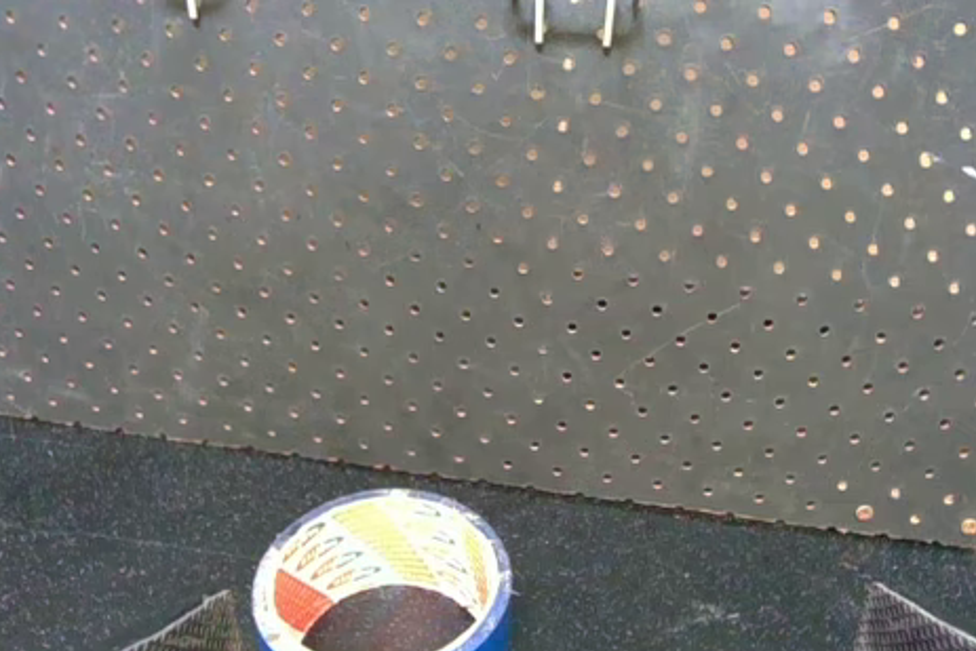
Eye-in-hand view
hmm, the tape roll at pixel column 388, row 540... left of my hand or right?
1: left 2: right
1: left
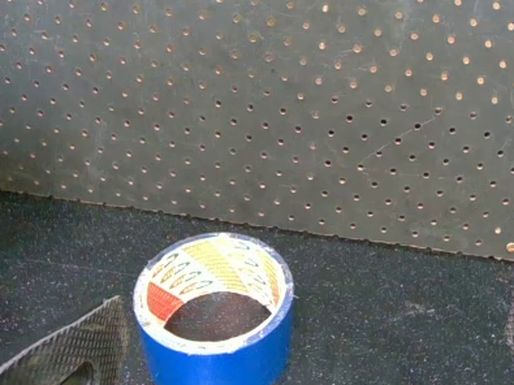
hmm, the tape roll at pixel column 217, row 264... left of my hand or right?
1: right 2: left
2: left
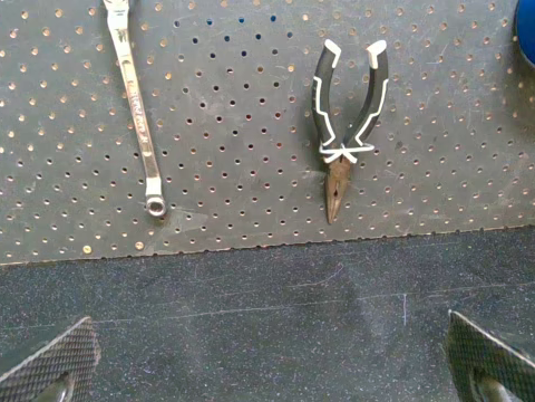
hmm, the wrench... left of my hand or right?
1: right 2: left
2: left
